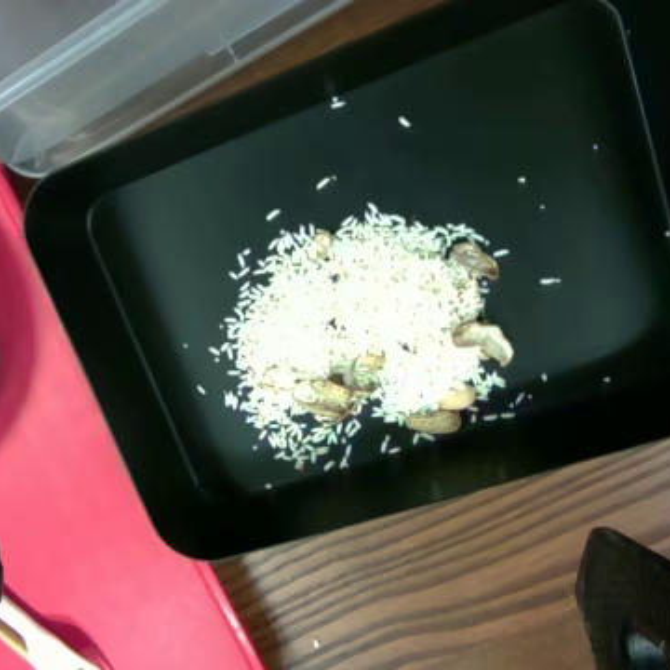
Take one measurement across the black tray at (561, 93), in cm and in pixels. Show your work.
True size ≈ 19.6 cm
Edges: (346, 49), (471, 490)
Size in the image = √((471 - 346)² + (490 - 49)²) = 458 px
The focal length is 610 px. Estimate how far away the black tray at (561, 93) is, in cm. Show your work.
Distance from the camera = focal length × true size / size in the image = 610 × 19.6 / 458 = 26.1 cm
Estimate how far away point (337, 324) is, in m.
0.28
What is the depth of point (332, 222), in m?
0.27
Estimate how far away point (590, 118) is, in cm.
25.1
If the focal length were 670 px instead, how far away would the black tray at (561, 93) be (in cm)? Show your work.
Distance from the camera = focal length × true size / size in the image = 670 × 19.6 / 458 = 28.7 cm
